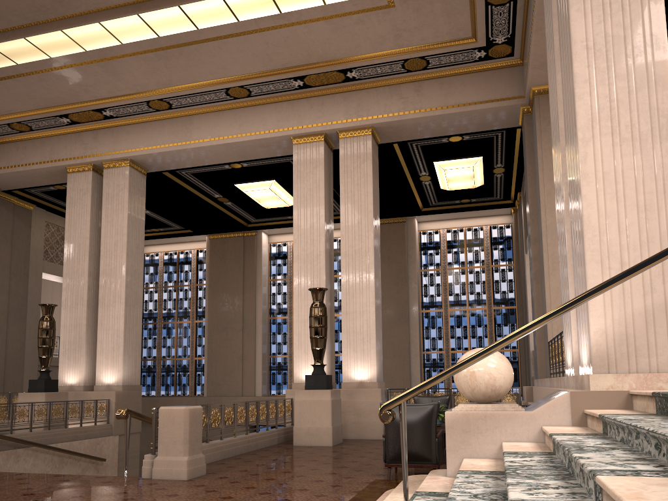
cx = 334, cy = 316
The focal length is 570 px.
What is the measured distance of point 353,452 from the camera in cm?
888

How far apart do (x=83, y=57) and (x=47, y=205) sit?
7391 millimetres

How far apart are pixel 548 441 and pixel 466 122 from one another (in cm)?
920

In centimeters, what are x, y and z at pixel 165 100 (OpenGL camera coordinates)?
(-367, 470, -1252)

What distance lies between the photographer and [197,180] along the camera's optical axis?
15.3 metres

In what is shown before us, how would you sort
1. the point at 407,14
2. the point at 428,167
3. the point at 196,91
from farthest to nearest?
1. the point at 428,167
2. the point at 196,91
3. the point at 407,14

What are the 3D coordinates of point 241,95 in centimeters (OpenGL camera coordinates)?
(-200, 474, -1234)

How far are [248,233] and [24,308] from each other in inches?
288

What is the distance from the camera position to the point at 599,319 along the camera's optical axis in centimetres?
440

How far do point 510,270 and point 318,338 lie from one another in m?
9.86

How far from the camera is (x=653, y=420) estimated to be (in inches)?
119

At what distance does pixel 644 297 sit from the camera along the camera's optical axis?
4.34 meters

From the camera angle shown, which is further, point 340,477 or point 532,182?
point 532,182

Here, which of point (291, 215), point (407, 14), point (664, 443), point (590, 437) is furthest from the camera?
point (291, 215)

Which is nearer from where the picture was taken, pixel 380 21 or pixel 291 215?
pixel 380 21

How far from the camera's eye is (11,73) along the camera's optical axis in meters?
11.5

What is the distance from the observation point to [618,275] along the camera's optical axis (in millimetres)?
3786

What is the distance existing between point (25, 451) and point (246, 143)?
7.54m

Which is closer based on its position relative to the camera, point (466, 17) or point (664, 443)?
point (664, 443)

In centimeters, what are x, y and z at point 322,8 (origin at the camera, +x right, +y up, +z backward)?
(-19, 517, -964)

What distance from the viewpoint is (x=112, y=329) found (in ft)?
42.9

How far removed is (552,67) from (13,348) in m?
15.3

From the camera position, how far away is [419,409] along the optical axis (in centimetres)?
621
